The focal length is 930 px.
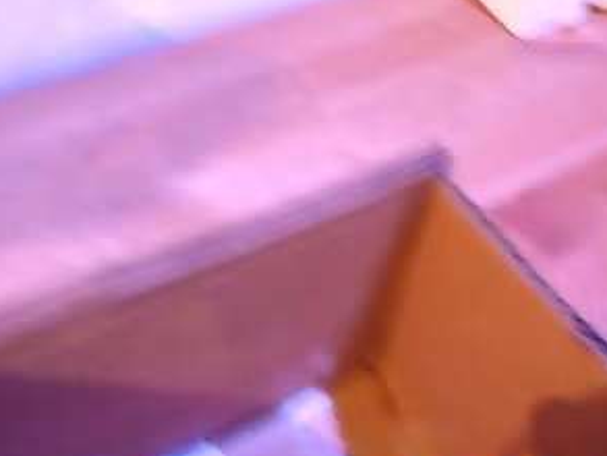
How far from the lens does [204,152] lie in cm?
47.0

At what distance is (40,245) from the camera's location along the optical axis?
0.42m

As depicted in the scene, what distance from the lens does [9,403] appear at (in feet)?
0.85

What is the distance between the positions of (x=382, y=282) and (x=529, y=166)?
7.85 inches

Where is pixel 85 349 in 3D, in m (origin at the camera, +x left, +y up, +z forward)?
(0.059, -0.033, 0.262)

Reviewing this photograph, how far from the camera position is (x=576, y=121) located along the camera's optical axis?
1.701 ft

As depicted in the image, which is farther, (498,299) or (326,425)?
(326,425)

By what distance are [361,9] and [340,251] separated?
290 millimetres

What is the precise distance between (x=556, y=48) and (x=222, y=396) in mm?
333

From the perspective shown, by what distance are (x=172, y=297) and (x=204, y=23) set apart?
0.33 m

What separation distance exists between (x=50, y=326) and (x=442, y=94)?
320 millimetres

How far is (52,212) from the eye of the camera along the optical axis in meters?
0.44

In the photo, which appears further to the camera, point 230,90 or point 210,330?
point 230,90

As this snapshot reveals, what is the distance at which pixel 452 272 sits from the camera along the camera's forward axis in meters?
0.28

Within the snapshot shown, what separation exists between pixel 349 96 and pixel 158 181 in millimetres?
117

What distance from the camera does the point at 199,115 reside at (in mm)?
485

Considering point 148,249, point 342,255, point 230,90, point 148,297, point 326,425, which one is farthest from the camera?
point 230,90

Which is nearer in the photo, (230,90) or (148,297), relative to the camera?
(148,297)

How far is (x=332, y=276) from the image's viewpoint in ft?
1.00

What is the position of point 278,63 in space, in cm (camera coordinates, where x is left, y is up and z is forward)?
(1.3, 8.8, 51.4)

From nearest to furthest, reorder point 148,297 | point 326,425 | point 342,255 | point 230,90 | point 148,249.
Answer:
point 148,297
point 342,255
point 326,425
point 148,249
point 230,90

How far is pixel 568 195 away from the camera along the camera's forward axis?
1.586 feet

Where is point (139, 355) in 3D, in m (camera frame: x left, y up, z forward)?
(0.048, -0.038, 0.279)
